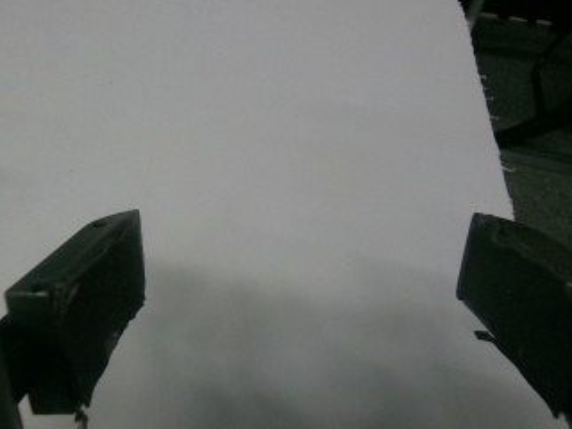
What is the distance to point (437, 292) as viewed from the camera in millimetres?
144

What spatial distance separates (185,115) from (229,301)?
0.111 meters

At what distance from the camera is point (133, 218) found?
0.089 meters

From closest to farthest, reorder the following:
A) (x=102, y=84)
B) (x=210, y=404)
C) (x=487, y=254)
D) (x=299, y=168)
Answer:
(x=487, y=254), (x=210, y=404), (x=299, y=168), (x=102, y=84)

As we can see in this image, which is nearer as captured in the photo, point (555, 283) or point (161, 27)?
point (555, 283)

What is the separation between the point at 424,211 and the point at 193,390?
0.381ft

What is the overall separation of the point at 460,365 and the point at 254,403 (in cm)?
6.7

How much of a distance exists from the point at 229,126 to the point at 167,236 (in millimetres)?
75

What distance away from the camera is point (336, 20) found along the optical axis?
11.48 inches

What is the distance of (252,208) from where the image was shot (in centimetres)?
16.2

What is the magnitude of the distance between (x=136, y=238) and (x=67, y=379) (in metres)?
0.036

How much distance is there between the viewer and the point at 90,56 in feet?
0.761

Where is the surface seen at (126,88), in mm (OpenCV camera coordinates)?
(-90, -71, 212)

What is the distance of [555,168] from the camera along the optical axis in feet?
3.945

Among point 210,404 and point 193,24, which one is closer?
point 210,404

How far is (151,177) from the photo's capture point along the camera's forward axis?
0.551 ft

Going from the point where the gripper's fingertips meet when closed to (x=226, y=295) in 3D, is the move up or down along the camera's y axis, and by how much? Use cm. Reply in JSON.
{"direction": "down", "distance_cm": 2.0}

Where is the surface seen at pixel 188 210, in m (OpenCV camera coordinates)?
(-0.040, -0.002, 0.158)

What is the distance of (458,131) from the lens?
8.31 inches

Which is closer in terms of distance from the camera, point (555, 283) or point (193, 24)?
point (555, 283)

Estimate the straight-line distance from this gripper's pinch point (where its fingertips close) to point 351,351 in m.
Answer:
0.042

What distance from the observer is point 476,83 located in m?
0.246

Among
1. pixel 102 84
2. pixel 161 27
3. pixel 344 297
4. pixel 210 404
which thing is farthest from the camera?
pixel 161 27

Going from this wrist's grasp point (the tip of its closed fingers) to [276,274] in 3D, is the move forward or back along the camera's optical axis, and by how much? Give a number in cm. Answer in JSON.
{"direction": "forward", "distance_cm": 2.9}

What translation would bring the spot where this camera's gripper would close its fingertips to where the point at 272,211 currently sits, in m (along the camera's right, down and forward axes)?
(-0.007, -0.010, 0.049)

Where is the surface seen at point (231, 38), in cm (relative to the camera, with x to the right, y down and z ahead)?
(-3.7, -11.9, 26.1)

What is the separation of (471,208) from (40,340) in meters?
0.167
